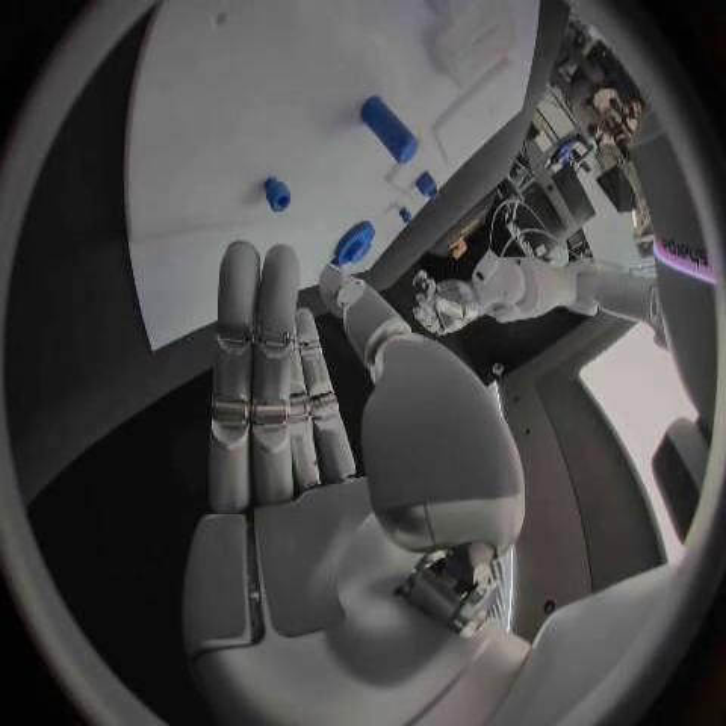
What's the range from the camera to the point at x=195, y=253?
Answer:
about 4.1 in
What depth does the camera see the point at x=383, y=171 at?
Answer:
about 6.8 in
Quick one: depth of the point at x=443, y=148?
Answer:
about 7.3 in
